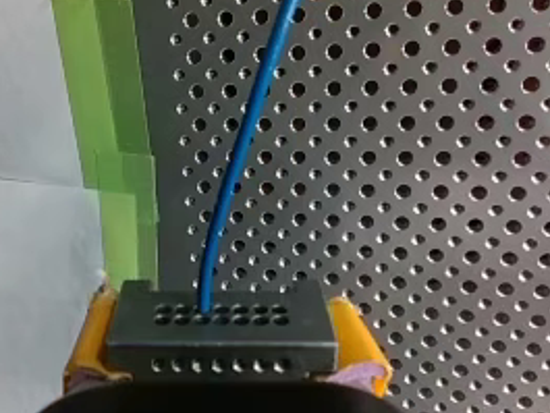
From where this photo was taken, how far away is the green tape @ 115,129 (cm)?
38.9
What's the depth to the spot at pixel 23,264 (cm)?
44.6
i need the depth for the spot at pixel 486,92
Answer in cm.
34.9
